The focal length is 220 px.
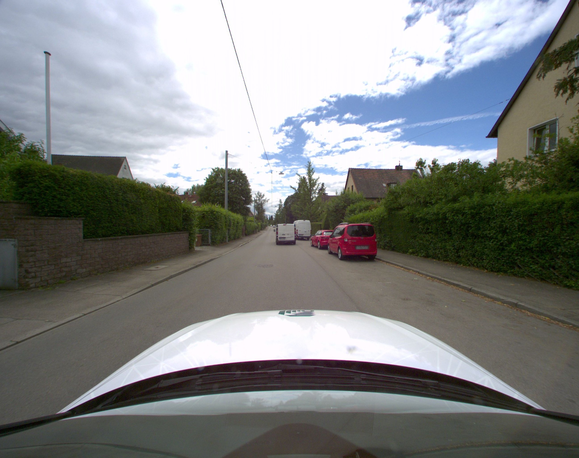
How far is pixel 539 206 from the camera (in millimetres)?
5138

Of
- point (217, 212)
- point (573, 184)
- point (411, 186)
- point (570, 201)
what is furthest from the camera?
point (217, 212)

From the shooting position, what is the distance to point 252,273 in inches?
281

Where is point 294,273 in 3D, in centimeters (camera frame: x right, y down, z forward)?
(4, 146, 708)

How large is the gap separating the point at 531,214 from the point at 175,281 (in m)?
9.66

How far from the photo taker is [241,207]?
116ft

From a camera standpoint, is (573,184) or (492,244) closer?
(573,184)

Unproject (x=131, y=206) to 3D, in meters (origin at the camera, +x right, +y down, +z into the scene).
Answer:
(-6.35, -0.81, 8.51)

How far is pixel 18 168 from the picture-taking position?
5.70 m

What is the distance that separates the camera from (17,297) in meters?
4.55

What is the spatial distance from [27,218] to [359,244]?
34.4 ft

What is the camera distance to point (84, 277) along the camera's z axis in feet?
20.2

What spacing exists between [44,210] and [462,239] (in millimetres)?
12702

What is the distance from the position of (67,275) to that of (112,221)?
7.33 feet

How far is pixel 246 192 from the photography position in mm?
35948

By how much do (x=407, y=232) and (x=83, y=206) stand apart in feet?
41.7

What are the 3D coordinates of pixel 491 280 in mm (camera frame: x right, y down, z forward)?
(5143, 1338, 5626)

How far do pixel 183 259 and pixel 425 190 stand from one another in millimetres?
11389

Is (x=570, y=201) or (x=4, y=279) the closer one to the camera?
(x=570, y=201)

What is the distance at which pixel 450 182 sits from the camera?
7.95 meters

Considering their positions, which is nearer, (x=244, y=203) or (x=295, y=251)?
(x=295, y=251)

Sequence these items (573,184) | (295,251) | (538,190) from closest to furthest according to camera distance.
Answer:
(573,184)
(538,190)
(295,251)

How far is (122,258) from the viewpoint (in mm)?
7919
